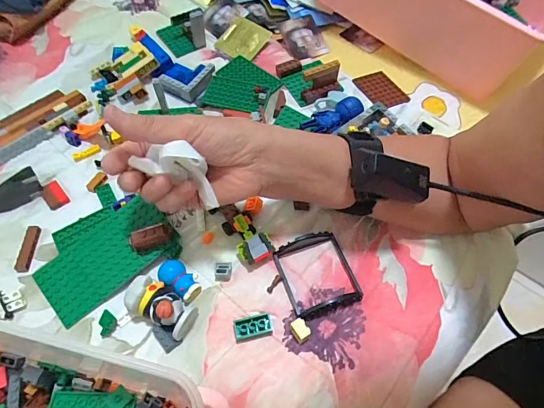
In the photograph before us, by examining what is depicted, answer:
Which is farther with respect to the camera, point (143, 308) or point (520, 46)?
point (520, 46)

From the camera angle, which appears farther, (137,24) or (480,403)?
(137,24)

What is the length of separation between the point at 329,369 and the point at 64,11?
59.4cm

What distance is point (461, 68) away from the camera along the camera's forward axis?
49.3cm

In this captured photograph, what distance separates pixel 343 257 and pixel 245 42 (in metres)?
0.335

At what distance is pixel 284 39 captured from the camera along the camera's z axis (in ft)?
1.761

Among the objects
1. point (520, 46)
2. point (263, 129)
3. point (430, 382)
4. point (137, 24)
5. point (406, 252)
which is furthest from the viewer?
point (137, 24)

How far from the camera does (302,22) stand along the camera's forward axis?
545 mm

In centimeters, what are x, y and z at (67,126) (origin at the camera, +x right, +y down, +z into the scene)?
(-24.8, -9.4, 46.0)

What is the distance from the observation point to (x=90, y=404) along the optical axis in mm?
285

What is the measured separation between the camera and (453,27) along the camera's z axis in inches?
19.31

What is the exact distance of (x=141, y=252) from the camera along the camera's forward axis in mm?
362

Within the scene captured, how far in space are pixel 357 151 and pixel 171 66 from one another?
31.3cm

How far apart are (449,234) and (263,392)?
242mm

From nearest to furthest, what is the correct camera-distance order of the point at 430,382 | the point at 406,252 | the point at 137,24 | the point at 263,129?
the point at 263,129 < the point at 430,382 < the point at 406,252 < the point at 137,24

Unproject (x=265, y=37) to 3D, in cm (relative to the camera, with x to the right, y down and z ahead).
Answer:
(-0.9, -23.1, 52.8)

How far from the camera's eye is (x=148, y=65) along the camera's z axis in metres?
0.488

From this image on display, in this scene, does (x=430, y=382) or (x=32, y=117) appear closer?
(x=430, y=382)

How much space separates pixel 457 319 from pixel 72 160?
0.438 m

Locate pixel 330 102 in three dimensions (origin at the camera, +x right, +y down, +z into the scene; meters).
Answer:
(0.072, -0.125, 0.467)

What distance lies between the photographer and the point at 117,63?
50.1cm

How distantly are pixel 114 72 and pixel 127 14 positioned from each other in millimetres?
128

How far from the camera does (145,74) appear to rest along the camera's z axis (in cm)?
49.3
